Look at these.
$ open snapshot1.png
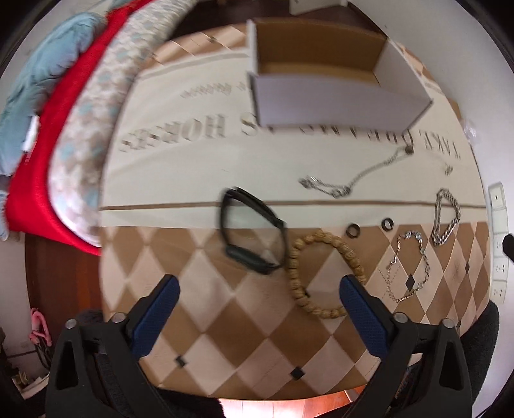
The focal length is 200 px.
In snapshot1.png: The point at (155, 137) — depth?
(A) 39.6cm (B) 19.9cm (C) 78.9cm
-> B
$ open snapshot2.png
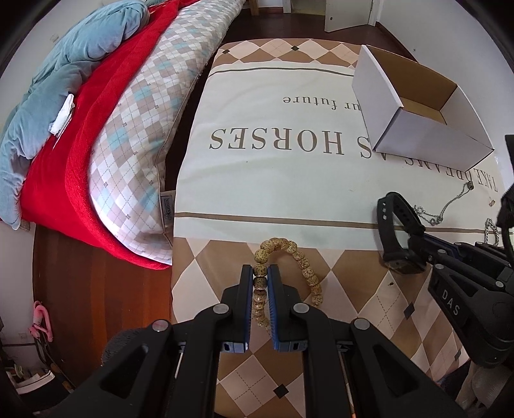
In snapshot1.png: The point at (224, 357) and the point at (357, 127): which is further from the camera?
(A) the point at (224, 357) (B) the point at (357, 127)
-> B
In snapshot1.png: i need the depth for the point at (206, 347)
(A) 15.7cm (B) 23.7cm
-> A
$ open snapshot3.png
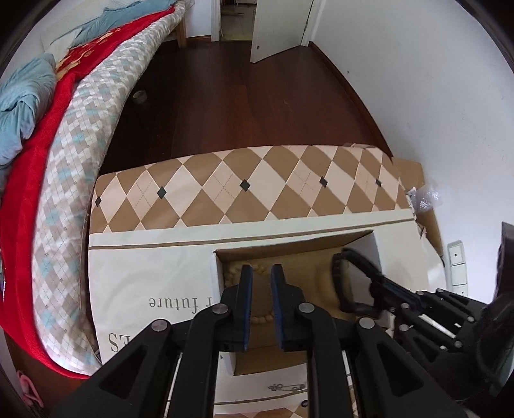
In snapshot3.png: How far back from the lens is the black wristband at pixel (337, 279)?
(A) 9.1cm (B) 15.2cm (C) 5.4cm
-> B
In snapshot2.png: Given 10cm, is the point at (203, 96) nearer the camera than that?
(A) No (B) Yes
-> A
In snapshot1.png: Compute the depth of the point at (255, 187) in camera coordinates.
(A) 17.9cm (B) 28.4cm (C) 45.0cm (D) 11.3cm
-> A
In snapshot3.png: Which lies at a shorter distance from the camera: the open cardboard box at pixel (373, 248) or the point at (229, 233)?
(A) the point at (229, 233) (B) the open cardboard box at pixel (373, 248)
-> B
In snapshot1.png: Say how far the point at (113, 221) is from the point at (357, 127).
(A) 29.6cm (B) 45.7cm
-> A
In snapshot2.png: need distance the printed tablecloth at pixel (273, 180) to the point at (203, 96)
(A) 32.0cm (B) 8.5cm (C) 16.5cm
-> C
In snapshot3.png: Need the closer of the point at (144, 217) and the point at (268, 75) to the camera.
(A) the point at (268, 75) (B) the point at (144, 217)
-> B
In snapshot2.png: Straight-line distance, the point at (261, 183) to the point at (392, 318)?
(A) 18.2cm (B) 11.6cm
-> A
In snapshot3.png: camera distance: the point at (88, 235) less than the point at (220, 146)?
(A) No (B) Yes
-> B
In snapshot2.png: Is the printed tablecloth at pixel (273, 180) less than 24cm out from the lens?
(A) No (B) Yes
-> B
